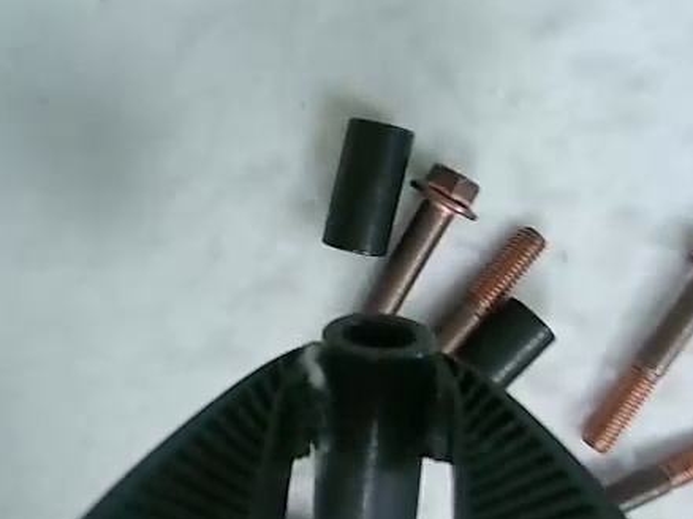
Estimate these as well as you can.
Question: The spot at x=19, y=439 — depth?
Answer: 19.0 cm

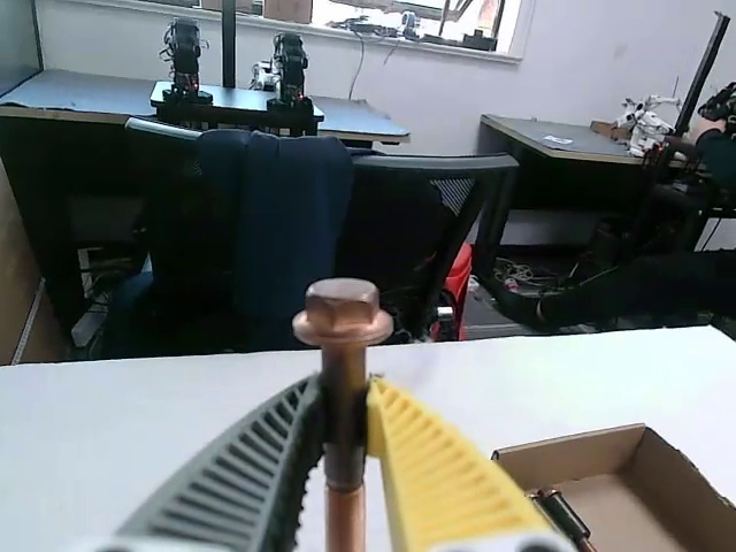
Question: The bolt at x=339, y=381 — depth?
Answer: 11.4 cm

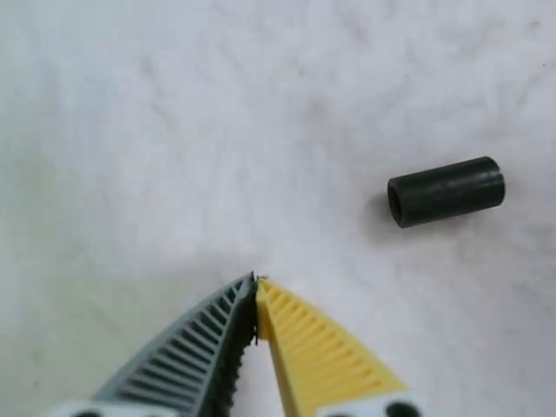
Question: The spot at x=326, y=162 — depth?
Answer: 15.0 cm

